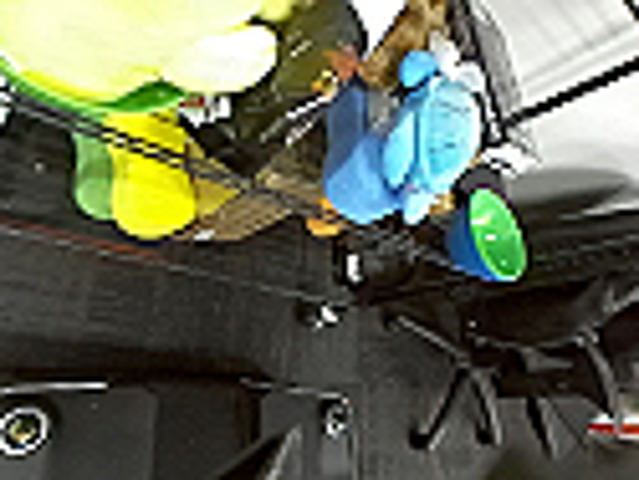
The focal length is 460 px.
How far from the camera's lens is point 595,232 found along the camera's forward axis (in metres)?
1.068

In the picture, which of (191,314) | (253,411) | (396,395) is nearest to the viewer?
(253,411)

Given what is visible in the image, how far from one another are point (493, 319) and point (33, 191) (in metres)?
1.138

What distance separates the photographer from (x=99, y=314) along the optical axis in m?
0.970

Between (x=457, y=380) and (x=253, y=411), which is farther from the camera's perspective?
(x=457, y=380)

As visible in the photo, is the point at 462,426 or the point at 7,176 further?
the point at 462,426

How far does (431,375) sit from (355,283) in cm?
70.4

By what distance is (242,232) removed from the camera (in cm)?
91.7

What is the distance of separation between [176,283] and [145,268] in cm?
7.6

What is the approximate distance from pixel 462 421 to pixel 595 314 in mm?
788

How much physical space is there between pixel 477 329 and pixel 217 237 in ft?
2.606

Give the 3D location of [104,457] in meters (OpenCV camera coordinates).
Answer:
(-0.301, 0.307, 0.662)

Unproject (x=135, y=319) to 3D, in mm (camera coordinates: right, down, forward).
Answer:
(-392, 171, 1012)

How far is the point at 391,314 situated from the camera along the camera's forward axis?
152.4 cm

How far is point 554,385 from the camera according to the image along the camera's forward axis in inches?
41.24

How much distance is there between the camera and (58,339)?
35.91 inches

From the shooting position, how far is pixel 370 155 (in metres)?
0.529

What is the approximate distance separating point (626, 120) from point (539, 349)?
0.642 m

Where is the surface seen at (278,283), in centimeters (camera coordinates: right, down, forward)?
(-11.0, 12.0, 127.1)

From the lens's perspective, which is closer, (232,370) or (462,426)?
(232,370)

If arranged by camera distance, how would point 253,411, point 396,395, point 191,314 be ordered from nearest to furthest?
point 253,411 → point 191,314 → point 396,395

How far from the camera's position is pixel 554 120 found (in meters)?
1.105

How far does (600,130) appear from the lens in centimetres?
111.9
